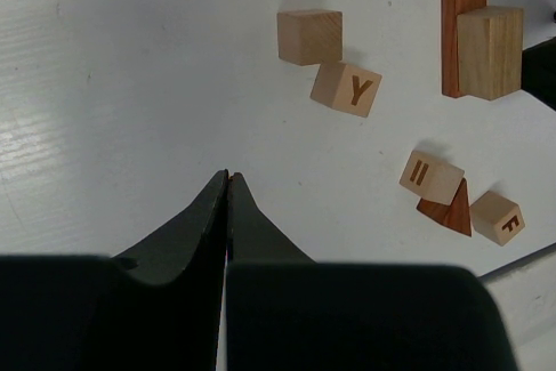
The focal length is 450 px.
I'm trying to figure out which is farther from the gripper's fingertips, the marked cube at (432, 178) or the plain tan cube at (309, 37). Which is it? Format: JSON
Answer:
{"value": "marked cube"}
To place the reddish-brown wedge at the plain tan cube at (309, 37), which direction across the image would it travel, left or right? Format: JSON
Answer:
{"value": "left"}
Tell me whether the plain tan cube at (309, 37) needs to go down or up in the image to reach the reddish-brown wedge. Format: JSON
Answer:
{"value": "down"}
